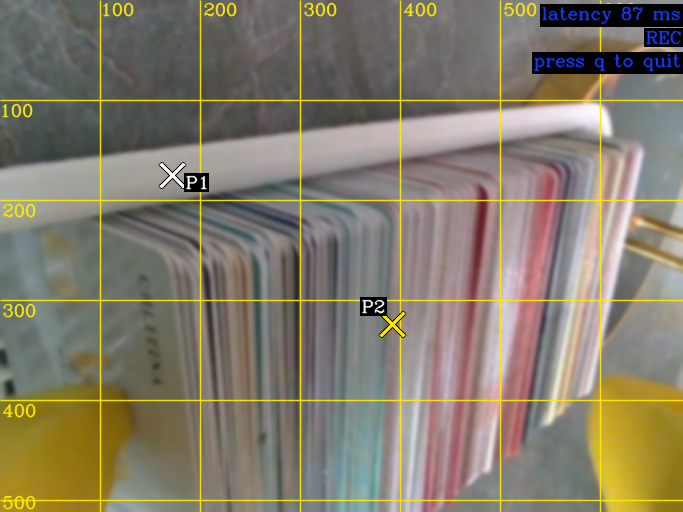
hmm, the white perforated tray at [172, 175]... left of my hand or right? Left.
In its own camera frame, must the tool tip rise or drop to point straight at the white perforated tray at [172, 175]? Up.
